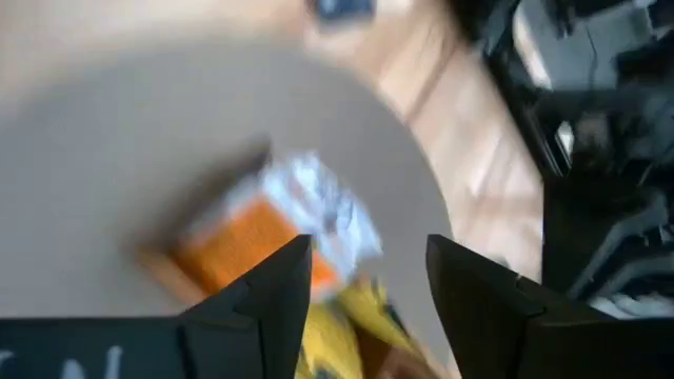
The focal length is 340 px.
Prompt: Are my finger tips less than 12cm off from the orange-and-silver tea sachet at (253, 234)? Reply YES or NO.
Response: YES

